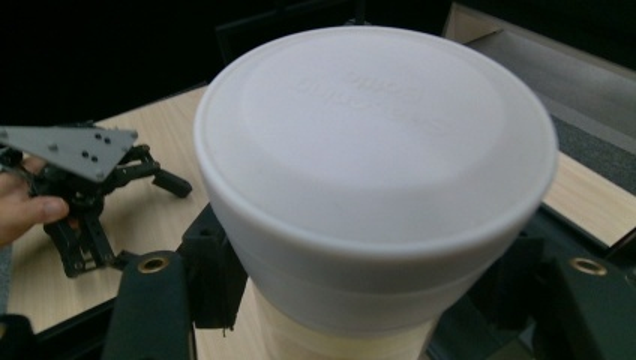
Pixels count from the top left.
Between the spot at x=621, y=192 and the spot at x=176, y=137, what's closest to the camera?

spot at x=621, y=192

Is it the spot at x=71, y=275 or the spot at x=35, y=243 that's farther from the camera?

spot at x=35, y=243

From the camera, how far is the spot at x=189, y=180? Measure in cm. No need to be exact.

38

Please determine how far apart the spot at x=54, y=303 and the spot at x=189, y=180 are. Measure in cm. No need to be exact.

17

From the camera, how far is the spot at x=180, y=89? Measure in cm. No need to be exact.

144

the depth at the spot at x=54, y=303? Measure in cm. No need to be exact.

29

